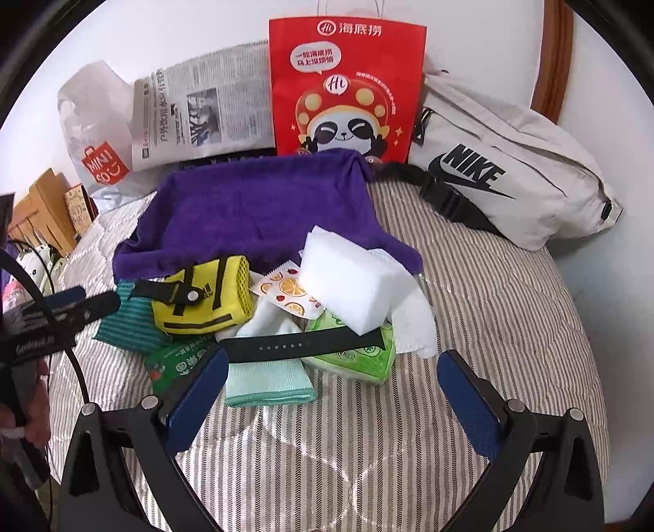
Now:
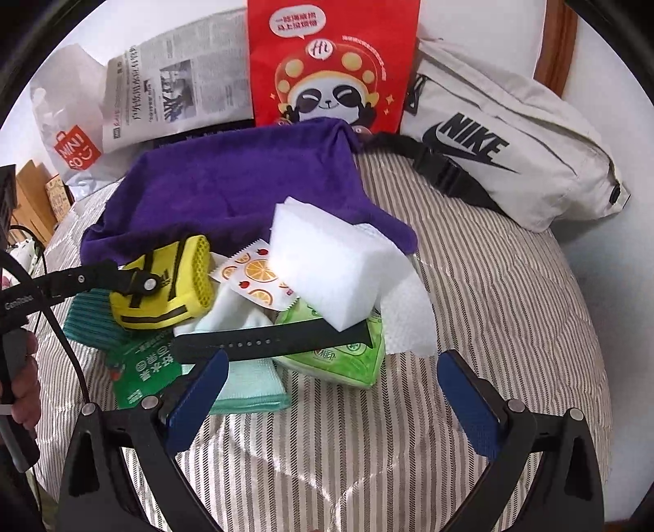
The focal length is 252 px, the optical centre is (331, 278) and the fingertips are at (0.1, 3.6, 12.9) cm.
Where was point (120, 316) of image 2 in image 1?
[163, 323]
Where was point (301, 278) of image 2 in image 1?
[327, 294]
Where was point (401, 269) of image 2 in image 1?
[408, 286]
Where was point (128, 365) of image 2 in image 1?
[168, 366]
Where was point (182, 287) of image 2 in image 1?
[227, 299]
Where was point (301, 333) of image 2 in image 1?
[326, 338]
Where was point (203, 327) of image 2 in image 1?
[244, 333]
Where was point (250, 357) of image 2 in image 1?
[283, 358]
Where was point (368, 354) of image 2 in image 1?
[382, 355]
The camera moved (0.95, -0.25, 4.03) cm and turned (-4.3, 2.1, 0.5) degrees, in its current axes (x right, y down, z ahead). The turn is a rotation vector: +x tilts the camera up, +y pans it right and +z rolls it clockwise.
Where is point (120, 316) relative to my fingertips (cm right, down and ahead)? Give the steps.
Same point in image 1: (163, 323)
Lens distortion: too large to triangulate
Estimated depth ≈ 14.8 cm
Right of the camera ≈ -17.0 cm
Down from the camera ≈ 3.1 cm
Offset = (right, down, depth) − fingertips = (-17.0, 3.1, 14.8) − (0.1, 3.6, 12.9) = (-17.1, -0.5, 1.9) cm
Would closing now pinch that exact spot? no
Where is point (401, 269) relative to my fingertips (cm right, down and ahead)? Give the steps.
Same point in image 1: (408, 286)
Lens distortion: small
Without the rotation = (408, 286) rotated by (4.3, -2.1, -0.5) degrees = (398, 266)
Shift in x = 398 − 401 = -3 px, too small to triangulate
Estimated depth ≈ 16.4 cm
Right of the camera = (x − centre x) × depth ÷ focal length = (401 − 331) × 16.4 ÷ 252 = 4.6 cm
Down from the camera = (y − centre y) × depth ÷ focal length = (269 − 278) × 16.4 ÷ 252 = -0.6 cm
Offset = (right, down, depth) − fingertips = (4.6, -0.6, 16.4) − (0.1, 3.6, 12.9) = (4.5, -4.2, 3.5) cm
Would closing now pinch that exact spot? no
